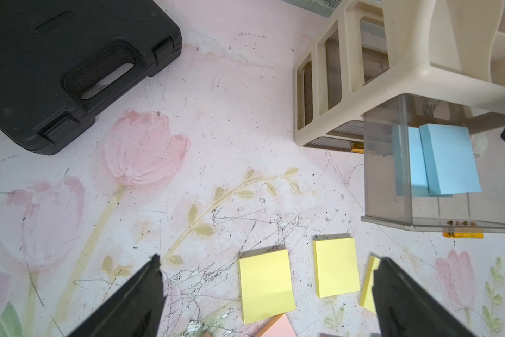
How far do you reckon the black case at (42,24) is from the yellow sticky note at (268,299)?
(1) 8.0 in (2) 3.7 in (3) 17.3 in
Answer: (3) 17.3 in
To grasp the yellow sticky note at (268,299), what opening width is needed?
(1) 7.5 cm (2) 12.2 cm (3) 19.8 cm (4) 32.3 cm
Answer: (1) 7.5 cm
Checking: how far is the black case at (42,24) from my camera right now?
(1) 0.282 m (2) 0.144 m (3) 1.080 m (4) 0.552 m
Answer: (1) 0.282 m
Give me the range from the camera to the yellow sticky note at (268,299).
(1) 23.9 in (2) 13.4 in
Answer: (2) 13.4 in
